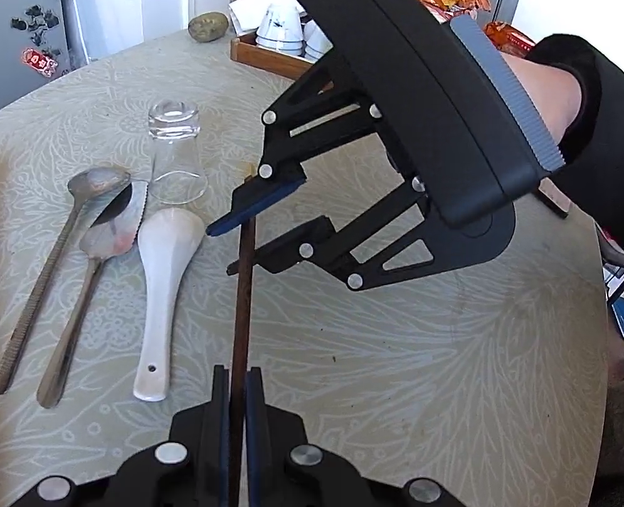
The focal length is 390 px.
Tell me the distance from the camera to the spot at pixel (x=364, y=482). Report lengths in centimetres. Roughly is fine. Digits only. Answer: 7
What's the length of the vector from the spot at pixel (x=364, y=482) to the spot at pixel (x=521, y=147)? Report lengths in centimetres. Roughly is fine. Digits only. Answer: 8
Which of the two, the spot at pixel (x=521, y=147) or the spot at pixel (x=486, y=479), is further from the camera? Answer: spot at pixel (x=486, y=479)
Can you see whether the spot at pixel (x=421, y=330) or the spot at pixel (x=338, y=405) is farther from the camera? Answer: spot at pixel (x=421, y=330)
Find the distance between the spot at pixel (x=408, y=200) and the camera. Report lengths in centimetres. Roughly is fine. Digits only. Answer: 17
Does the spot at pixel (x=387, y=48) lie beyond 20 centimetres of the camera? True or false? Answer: False.
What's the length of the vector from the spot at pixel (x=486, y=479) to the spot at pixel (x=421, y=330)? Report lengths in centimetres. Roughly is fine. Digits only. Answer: 10
